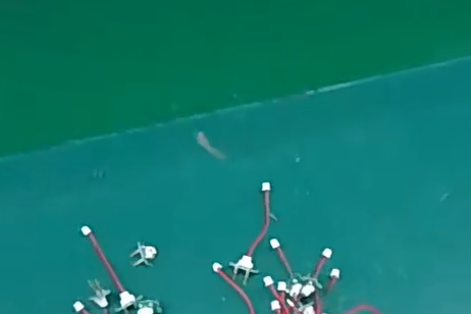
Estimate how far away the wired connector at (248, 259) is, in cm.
37.0
